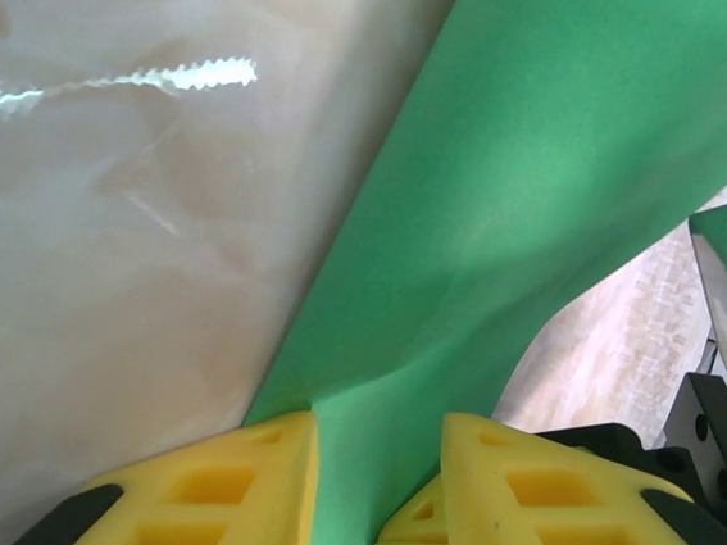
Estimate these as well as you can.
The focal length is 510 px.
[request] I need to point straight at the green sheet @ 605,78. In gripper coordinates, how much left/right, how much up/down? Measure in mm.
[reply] You'd move 44 millimeters to the right and 59 millimeters up.
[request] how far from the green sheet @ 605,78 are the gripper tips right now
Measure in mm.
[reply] Distance from the fingertips to the green sheet @ 605,78: 82 millimeters.
